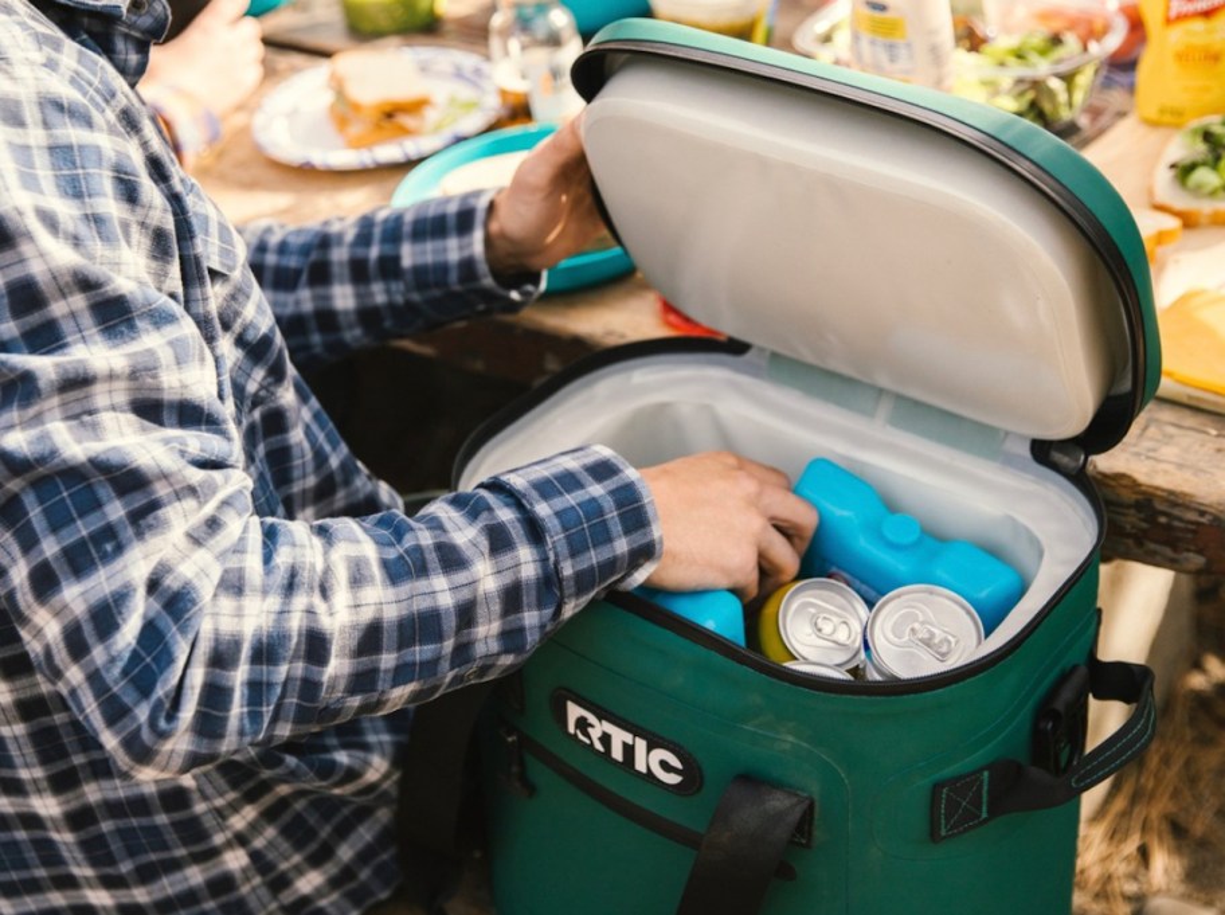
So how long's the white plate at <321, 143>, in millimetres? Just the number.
222

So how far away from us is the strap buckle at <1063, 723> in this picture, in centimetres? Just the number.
113.2

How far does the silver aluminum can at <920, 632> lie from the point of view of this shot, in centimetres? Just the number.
116.1

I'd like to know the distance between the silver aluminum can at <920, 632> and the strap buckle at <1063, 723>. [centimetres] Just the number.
9.7

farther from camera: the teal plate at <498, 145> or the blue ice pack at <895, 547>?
teal plate

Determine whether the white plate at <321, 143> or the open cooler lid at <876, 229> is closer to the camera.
open cooler lid

